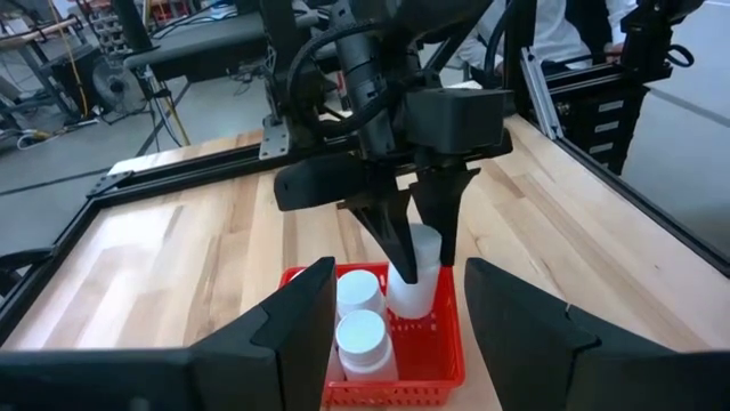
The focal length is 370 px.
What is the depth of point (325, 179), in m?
0.242
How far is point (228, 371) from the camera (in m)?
0.041
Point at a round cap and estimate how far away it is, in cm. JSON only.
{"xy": [361, 335], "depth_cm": 27.6}
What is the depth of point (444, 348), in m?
0.339
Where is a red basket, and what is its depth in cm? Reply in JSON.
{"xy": [427, 337], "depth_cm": 35.5}
